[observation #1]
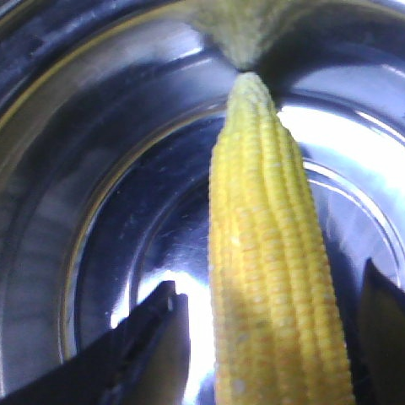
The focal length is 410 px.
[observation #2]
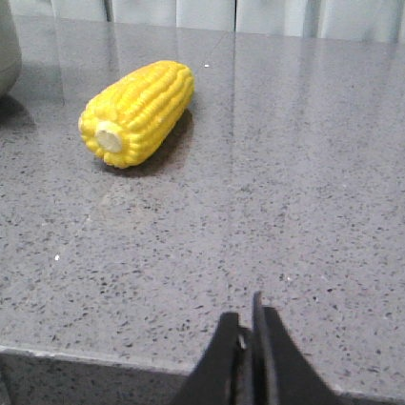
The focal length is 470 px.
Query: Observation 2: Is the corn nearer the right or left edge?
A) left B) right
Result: A
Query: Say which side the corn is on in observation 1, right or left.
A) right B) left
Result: A
